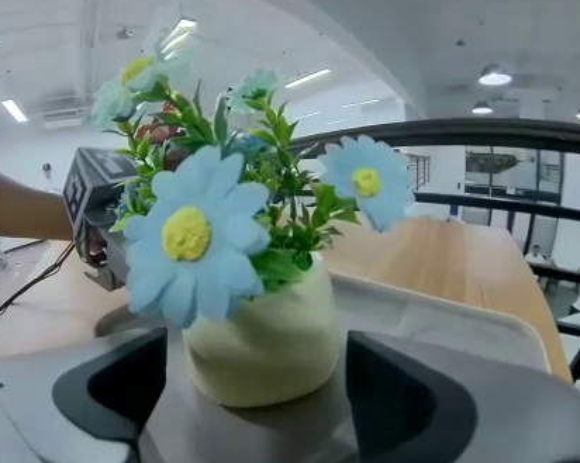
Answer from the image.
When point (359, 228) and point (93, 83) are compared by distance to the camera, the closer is point (359, 228).
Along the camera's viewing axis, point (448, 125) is 1.7 ft out.
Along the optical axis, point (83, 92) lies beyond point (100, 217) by 8.5 ft.
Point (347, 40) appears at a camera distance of 5.2 ft.
